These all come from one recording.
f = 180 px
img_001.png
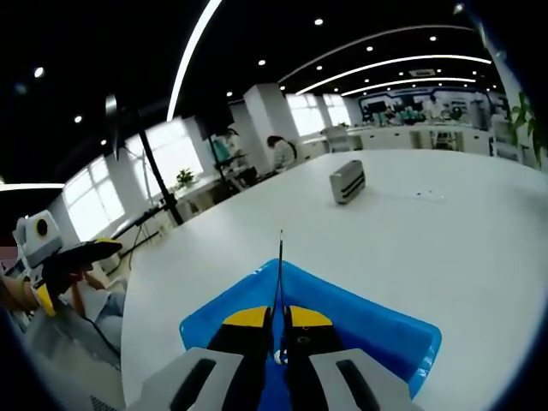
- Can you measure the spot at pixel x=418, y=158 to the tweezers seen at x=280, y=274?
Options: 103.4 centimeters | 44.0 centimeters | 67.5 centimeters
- 67.5 centimeters
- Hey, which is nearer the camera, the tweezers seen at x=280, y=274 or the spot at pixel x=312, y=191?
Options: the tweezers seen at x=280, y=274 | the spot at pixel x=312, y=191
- the tweezers seen at x=280, y=274
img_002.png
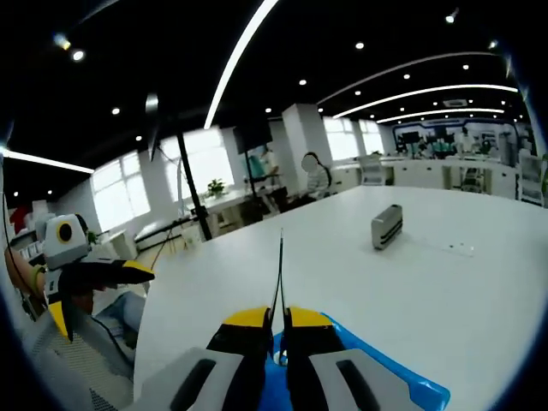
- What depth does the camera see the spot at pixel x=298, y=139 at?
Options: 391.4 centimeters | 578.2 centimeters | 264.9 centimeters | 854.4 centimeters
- 391.4 centimeters
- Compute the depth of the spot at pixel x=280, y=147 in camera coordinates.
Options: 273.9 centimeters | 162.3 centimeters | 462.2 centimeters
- 462.2 centimeters
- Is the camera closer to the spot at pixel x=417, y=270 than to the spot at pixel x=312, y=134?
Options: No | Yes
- Yes
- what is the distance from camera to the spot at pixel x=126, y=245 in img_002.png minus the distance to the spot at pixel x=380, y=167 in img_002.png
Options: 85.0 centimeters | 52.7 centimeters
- 52.7 centimeters
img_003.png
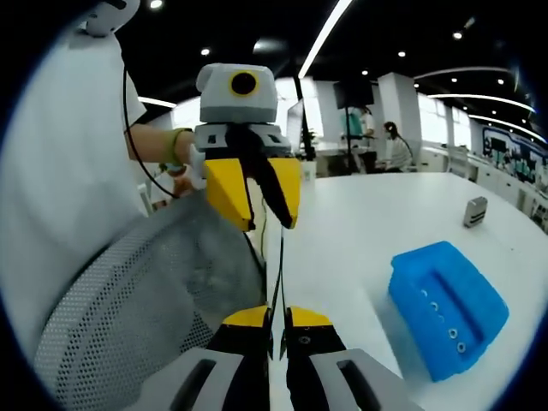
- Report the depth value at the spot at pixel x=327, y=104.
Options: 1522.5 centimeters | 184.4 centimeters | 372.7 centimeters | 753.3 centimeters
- 372.7 centimeters
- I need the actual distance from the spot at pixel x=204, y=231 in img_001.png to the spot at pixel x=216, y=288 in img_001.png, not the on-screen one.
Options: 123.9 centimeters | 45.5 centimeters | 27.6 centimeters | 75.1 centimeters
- 27.6 centimeters
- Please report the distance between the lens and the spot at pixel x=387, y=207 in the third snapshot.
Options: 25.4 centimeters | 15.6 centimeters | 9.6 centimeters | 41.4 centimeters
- 41.4 centimeters
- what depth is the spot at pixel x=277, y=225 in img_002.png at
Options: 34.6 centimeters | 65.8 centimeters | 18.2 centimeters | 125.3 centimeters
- 65.8 centimeters
